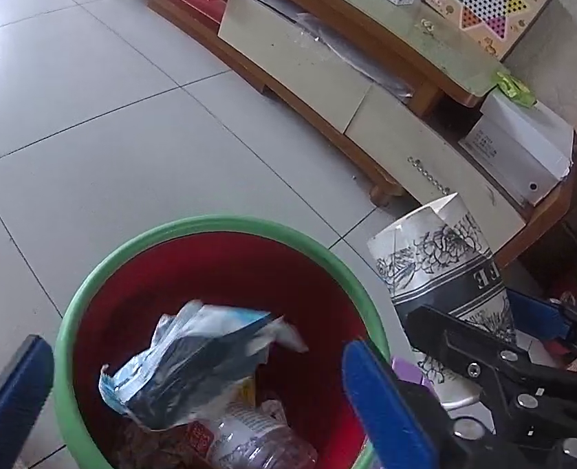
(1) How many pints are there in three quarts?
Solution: There are six pints in three quarts.
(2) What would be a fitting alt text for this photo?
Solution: A robot's-eye view of a round bin with rubbish in it on a tiled floor, with a patterned paper cup and a low cabinet nearby.
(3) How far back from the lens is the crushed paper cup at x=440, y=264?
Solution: It's about 17 centimetres away.
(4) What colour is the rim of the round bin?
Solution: Green
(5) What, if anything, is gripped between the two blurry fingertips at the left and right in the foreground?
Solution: Nothing appears to be gripped between them, as they are spread wide apart.
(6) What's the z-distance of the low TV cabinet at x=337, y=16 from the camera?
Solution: Close to 90 centimetres.
